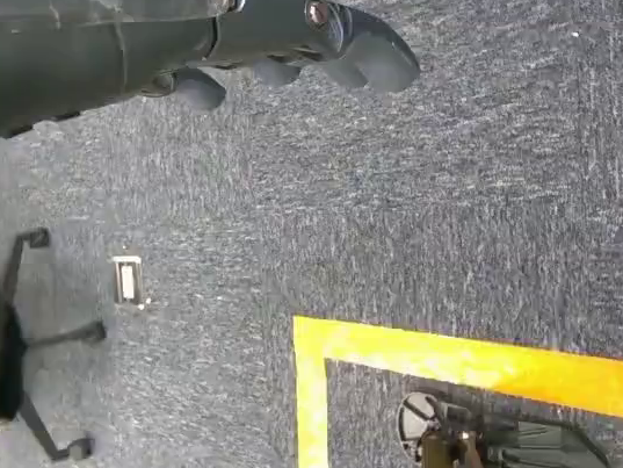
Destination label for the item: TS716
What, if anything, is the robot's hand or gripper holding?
Nothing visible.
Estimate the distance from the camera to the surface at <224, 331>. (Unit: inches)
34.4
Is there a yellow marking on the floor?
Yes, there is.
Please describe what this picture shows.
The picture shows a grey carpeted floor marked with a corner of yellow tape, with dark robotic parts at the upper left and lower right, a small rectangular object on the carpet, and a dark wheeled base at the left edge.
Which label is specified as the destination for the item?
TS716
